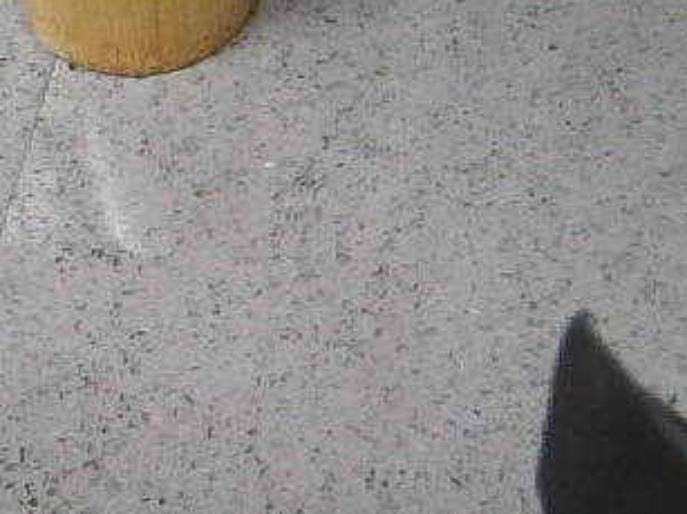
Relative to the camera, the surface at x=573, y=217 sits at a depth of 324 mm.
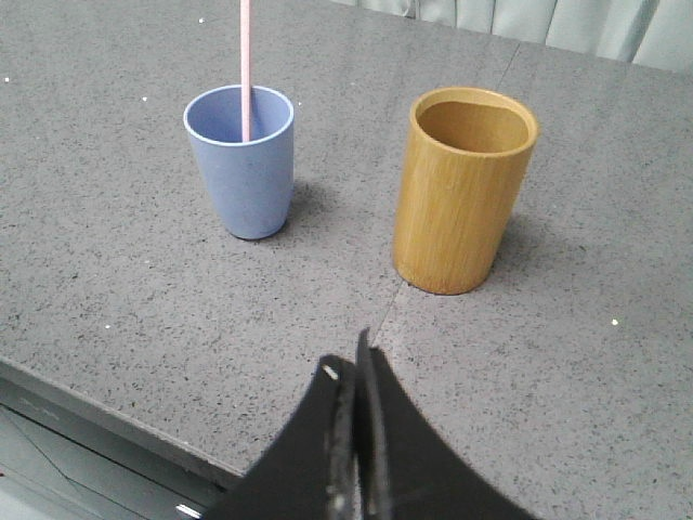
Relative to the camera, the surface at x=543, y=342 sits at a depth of 380 mm.
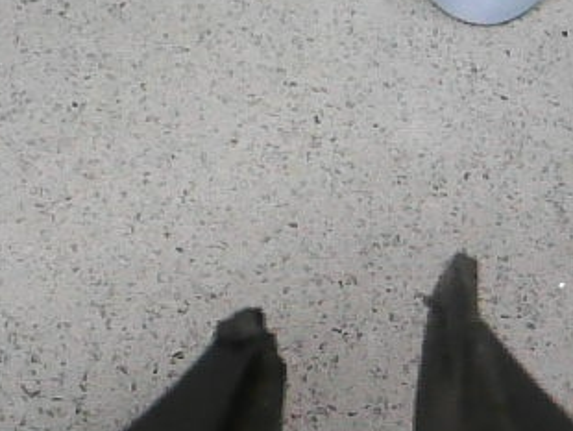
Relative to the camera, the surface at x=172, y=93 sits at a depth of 354 mm.
